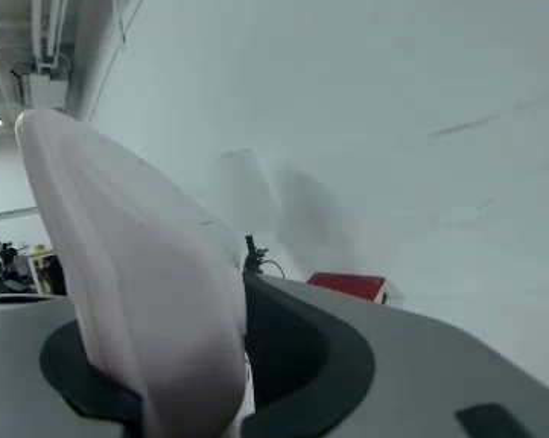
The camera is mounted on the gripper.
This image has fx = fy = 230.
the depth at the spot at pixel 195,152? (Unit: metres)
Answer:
0.766
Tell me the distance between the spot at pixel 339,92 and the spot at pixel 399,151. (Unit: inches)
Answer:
6.5
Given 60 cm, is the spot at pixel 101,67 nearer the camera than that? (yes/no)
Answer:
No.
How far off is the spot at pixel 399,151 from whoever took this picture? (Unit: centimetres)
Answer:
40.4
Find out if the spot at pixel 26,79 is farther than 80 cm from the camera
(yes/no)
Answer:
Yes.
